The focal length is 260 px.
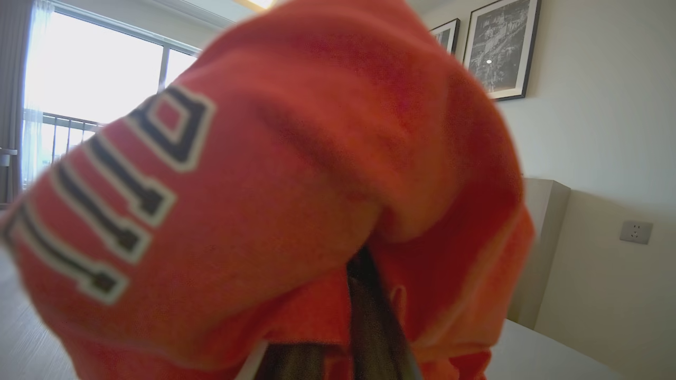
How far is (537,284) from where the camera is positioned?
1020 mm

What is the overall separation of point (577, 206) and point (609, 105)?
0.442 meters

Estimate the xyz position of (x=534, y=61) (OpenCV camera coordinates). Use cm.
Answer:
(101.5, -67.0, 131.5)

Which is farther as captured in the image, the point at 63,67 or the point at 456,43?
the point at 63,67

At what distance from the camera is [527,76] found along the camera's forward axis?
1.343 meters

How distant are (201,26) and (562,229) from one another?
3932mm

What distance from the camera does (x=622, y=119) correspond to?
100.7 cm

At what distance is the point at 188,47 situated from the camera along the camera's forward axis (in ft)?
10.142

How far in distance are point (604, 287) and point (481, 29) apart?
4.964 ft

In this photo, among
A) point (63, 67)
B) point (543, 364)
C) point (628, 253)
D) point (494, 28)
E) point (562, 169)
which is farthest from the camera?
point (63, 67)

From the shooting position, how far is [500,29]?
148.8cm

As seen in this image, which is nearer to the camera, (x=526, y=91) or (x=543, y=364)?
(x=543, y=364)

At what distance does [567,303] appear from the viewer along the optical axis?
1049mm

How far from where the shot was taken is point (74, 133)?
2715 millimetres

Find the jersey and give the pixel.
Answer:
(237, 184)

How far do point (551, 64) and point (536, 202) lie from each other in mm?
790

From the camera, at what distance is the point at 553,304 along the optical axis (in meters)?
1.093

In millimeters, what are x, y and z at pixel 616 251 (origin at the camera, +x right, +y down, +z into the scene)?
(1056, 227, 951)
